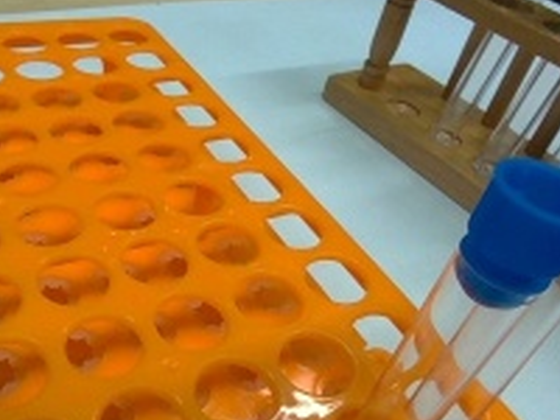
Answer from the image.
<question>Does point <82, 180> fall at a range of less than 400 mm from the camera?</question>
<answer>yes</answer>
<question>Give the depth of point <54, 169> relative to the camera. Report lengths in millimetres. Use a full sentence.</question>
<answer>In camera coordinates, point <54, 169> has a depth of 183 mm.</answer>
<question>Please tell me the depth of point <29, 401> as seen from the camera. Report lengths in millimetres. Use a full sentence.</question>
<answer>Point <29, 401> has a depth from the camera of 121 mm.</answer>
<question>Camera distance of point <323, 242> in millimetres? Use a full sentence.</question>
<answer>The distance from the camera to point <323, 242> comes out to 185 mm.</answer>
<question>Find the distance between point <29, 401> and point <323, 242>. Report lengths in millimetres. Use a full sentence.</question>
<answer>From point <29, 401> to point <323, 242> it is 97 mm.</answer>
<question>What's the spatial distance between point <144, 284> and point <49, 236> in millimetres? Use a full sentence.</question>
<answer>In the real scene, point <144, 284> and point <49, 236> are separated by 34 mm, point to point.</answer>
